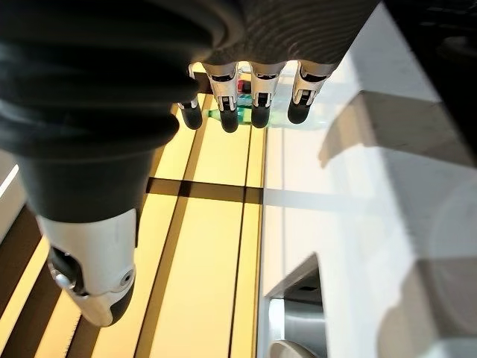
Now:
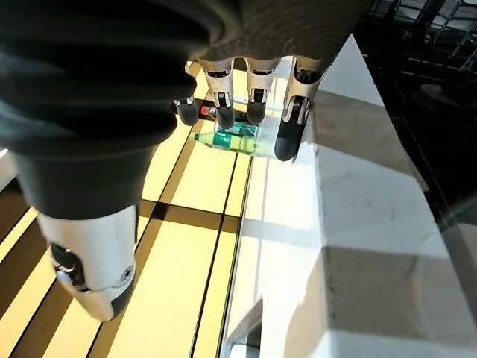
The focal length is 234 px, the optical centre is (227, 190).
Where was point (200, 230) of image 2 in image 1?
[226, 204]
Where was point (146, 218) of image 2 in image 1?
[173, 197]
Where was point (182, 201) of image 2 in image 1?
[204, 178]
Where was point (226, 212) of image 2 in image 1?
[248, 185]
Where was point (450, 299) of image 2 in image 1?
out of view
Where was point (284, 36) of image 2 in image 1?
on the gripper
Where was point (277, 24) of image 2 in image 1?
on the gripper
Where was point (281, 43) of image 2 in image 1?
on the gripper
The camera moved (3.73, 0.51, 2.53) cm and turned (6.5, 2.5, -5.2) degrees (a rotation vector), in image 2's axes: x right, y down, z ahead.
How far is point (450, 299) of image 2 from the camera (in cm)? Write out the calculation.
In image 1: out of view, so can't triangulate
Depth by eye ≈ 6.3 cm
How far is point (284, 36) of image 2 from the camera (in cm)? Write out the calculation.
In image 1: it moves with the camera, so can't triangulate
Depth by eye ≈ 7.5 cm
